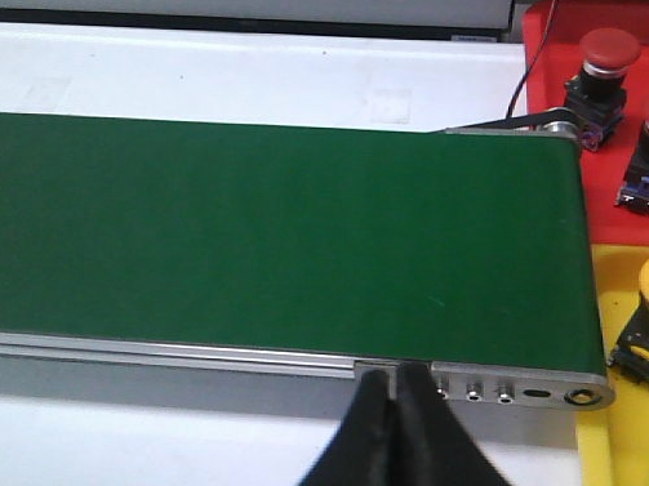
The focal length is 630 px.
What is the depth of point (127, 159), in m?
0.365
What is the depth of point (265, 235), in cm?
32.8
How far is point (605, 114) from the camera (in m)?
0.426
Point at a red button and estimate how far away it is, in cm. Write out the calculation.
Location: (609, 47)
Edge pixels: (581, 48), (639, 48)
Apparent span = 639 - 581 = 58 px
Physical span ~ 3.5 cm
Depth = focal length * physical span / apparent span = 630 * 3.5 / 58 = 38.0 cm
